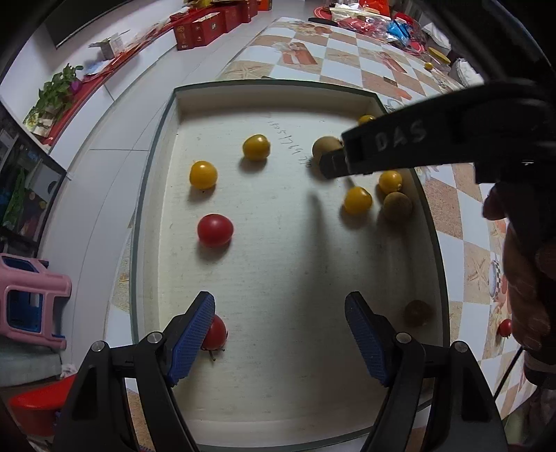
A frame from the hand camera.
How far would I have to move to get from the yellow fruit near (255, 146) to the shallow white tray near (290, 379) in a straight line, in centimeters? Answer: About 17.0cm.
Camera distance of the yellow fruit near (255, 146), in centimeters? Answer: About 15.2cm.
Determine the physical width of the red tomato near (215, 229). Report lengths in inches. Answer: About 0.9in.
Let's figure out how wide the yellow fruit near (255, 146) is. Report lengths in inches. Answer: About 0.8in.
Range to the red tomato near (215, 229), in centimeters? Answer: About 13.0cm.
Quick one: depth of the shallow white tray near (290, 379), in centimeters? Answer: About 12.4cm.
